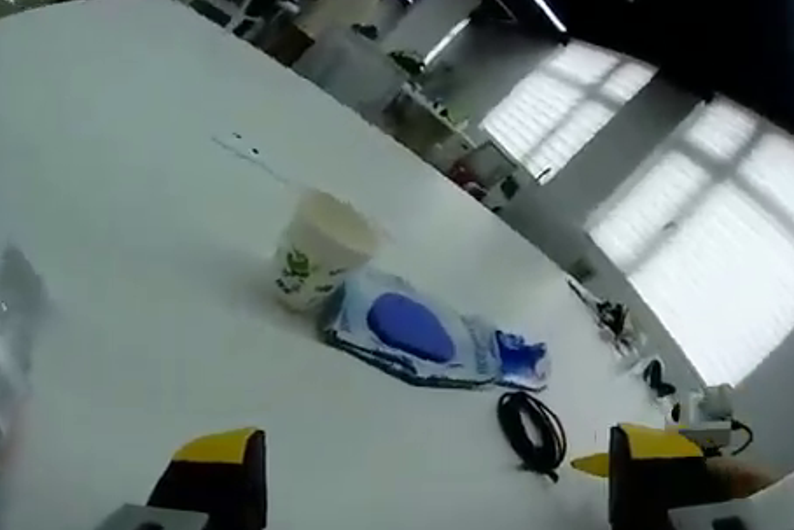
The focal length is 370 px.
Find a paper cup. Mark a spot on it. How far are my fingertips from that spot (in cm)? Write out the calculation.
Where the fingertips would meet: pixel (431, 413), depth: about 12.4 cm
Paper cup: pixel (327, 240), depth: about 24.9 cm
Forward = object depth - fingertip depth = 24.9 - 12.4 = 12.5 cm
Right of the fingertips: about -7.5 cm
Down from the fingertips: about -7.2 cm
Total distance = sqrt(forward^2 + right^2 + down^2) = sqrt(12.5^2 + (-7.5)^2 + (-7.2)^2) = 16.3 cm
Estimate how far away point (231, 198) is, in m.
0.320
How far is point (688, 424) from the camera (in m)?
0.301
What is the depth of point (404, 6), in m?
4.667
